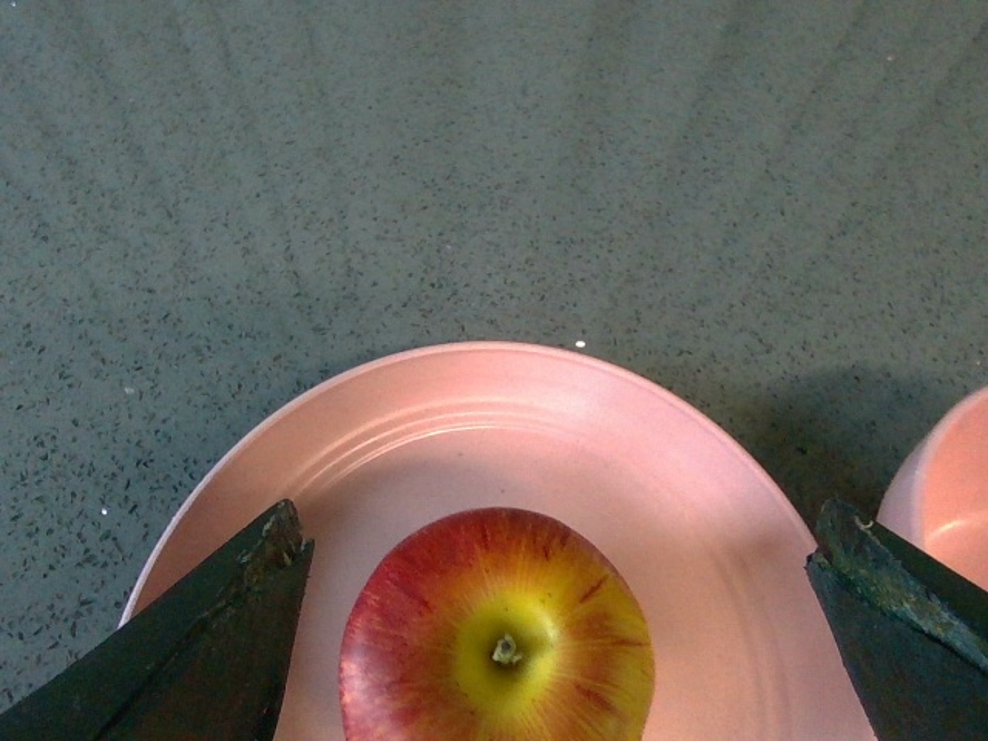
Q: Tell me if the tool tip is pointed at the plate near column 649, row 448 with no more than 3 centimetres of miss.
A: No.
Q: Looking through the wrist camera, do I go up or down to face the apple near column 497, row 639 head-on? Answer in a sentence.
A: The answer is down.
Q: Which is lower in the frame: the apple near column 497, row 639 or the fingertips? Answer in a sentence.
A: The apple near column 497, row 639 is lower in the frame.
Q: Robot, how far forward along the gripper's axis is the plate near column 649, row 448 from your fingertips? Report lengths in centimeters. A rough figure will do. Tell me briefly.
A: Around 9 centimetres to go.
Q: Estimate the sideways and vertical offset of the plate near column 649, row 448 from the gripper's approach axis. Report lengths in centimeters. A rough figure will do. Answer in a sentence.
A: Move the gripper 4 centimetres right and 5 centimetres down.
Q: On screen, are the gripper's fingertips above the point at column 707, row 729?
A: Yes.
